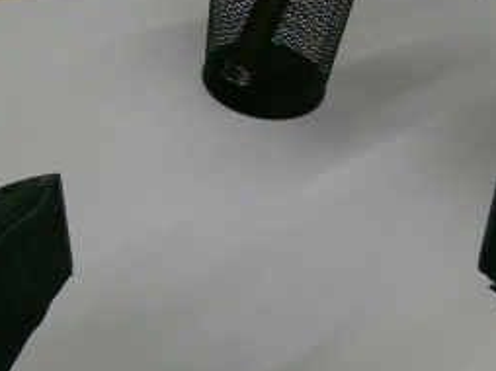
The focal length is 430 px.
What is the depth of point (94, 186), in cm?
20.9
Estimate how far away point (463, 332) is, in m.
0.184
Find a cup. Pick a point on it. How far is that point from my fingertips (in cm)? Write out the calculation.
Where the fingertips would meet: pixel (285, 197), depth ≈ 11.2 cm
Cup: pixel (278, 36), depth ≈ 22.4 cm
Ahead = object depth − fingertip depth = 22.4 − 11.2 = 11.2 cm
Right of the fingertips ≈ 0.6 cm
Down from the fingertips ≈ -8.3 cm
Total distance = √(ahead² + right² + down²) = √(11.2² + 0.6² + (-8.3)²) = 14.0 cm
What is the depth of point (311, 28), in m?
0.222
